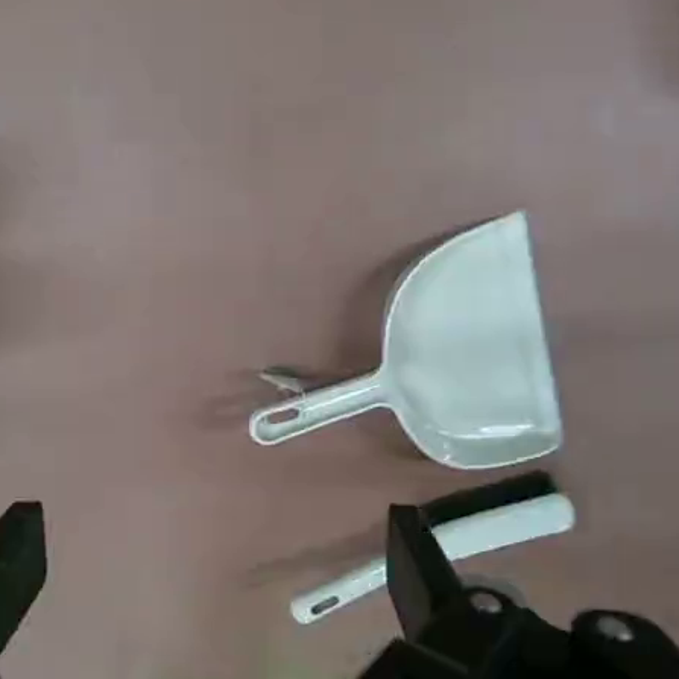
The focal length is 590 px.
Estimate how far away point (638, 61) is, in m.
0.53
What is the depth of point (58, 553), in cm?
62.8
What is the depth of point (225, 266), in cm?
57.0
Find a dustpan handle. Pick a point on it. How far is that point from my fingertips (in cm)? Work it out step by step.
Where the fingertips would meet: pixel (220, 514), depth ≈ 15.6 cm
Dustpan handle: pixel (295, 416), depth ≈ 58.6 cm
Forward = object depth - fingertip depth = 58.6 - 15.6 = 43.0 cm
Right of the fingertips ≈ 5.2 cm
Down from the fingertips ≈ 4.3 cm
Distance = √(forward² + right² + down²) = √(43.0² + 5.2² + 4.3²) = 43.5 cm
